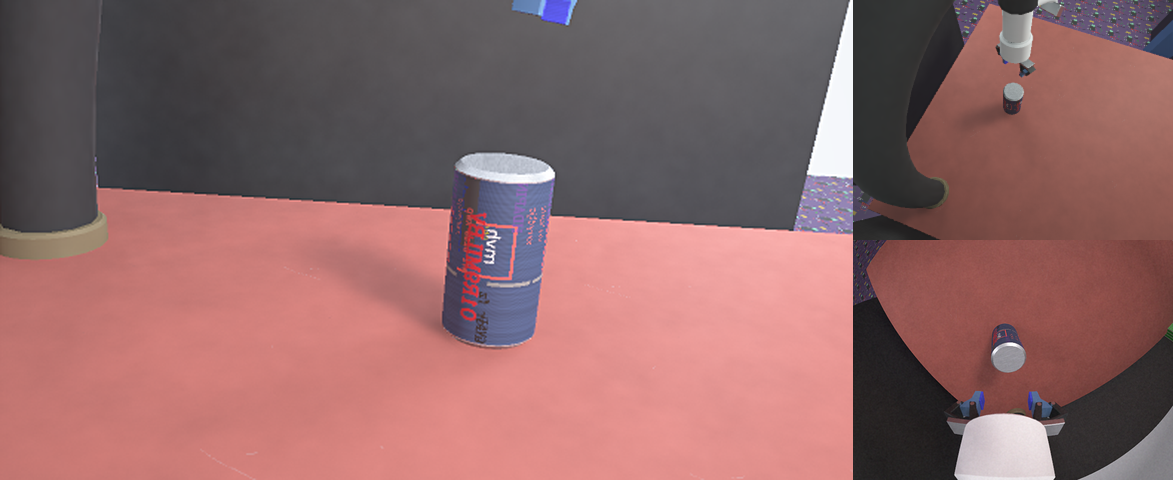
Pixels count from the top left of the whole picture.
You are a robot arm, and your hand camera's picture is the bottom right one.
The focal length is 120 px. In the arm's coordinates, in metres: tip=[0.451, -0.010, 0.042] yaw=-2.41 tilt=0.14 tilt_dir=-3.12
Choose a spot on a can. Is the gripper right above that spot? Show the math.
Can: pixel (1007, 349)
Where the gripper would land: (1001, 356)
Offset right in the image ≈ 0.010 m
Offset up in the image ≈ 0.013 m
Image right, in the arm's axes = (cos(yaw), sin(yaw)) = (cos(-2.41), sin(-2.41)) = (-0.744, -0.668)
Image up, in the arm's axes = (-sin(yaw), cos(yaw)) = (0.668, -0.744)
Move = offset right × image right + offset up × image up = 0.010 × (-0.744, -0.668) + 0.013 × (0.668, -0.744) = (0.001, -0.016) m
Target = tip + move = (0.451, -0.010) + (0.001, -0.016) = (0.452, -0.026) m
Distance to move = √(0.001² + (-0.016)²) = 0.016 m
Lined up (within 0.02 m)? 0.016 < 0.02, so yes
